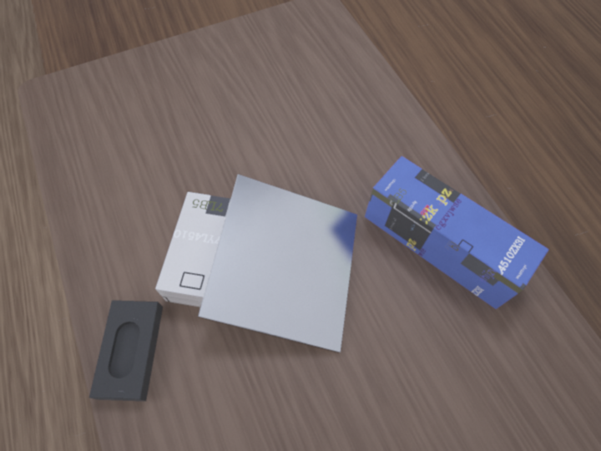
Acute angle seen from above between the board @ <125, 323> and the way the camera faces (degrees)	1
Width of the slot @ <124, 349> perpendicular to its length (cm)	2.0
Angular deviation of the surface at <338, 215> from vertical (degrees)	70
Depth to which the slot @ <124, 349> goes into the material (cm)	0.5
